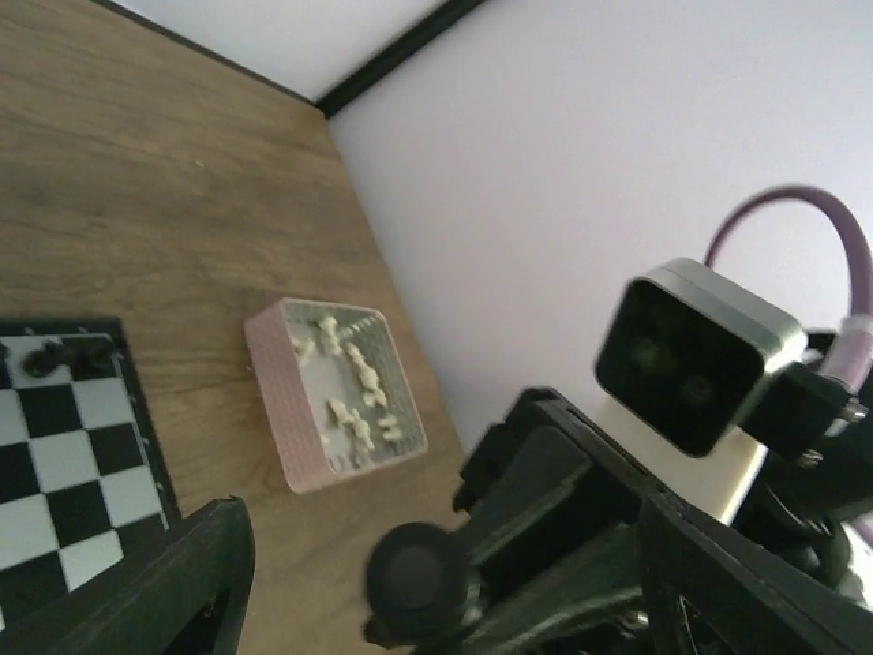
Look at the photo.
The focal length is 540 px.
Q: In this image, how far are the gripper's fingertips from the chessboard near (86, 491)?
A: The chessboard near (86, 491) lies roughly 314 mm from the fingertips.
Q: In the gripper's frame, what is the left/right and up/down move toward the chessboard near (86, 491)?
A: The sideways and vertical offset from the gripper's axis to the chessboard near (86, 491) is 214 mm left and 149 mm down.
